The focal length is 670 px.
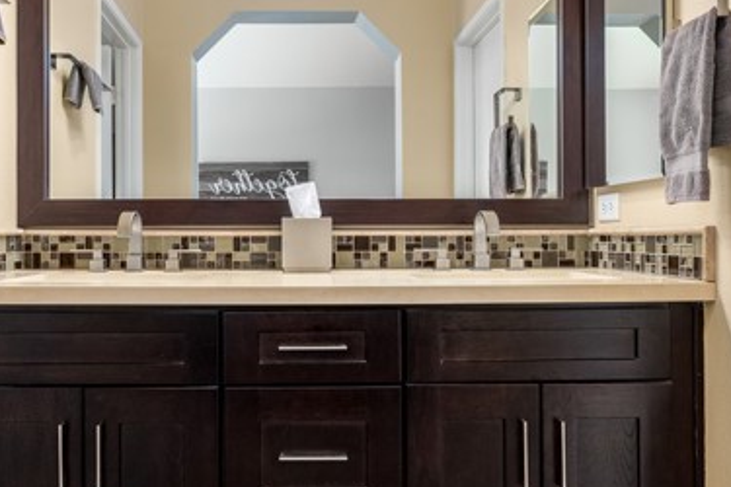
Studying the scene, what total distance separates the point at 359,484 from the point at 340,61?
1.20 metres

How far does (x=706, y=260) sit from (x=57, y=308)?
1350mm

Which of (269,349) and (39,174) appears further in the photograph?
(39,174)

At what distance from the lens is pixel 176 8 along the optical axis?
195cm

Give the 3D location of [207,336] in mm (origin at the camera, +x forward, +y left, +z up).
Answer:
(1348, 325, -189)

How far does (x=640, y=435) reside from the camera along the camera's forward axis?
1.45 m

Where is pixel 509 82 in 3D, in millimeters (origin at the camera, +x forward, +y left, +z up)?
(2047, -423, 479)

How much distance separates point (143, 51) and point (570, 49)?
1.27 m

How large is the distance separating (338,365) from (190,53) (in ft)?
3.60

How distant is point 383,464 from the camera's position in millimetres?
1375

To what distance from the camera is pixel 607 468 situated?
144 centimetres

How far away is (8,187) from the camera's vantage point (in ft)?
5.97

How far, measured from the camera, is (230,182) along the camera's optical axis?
1942 millimetres

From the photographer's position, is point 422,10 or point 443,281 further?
point 422,10

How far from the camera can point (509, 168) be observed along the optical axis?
6.70ft

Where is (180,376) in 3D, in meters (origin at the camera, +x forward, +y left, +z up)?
(1.34, 0.38, -0.27)

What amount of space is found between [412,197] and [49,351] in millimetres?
1102

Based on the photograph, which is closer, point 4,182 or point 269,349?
point 269,349

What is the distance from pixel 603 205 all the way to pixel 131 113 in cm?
140

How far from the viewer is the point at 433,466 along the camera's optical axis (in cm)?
138

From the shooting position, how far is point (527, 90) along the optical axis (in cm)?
206
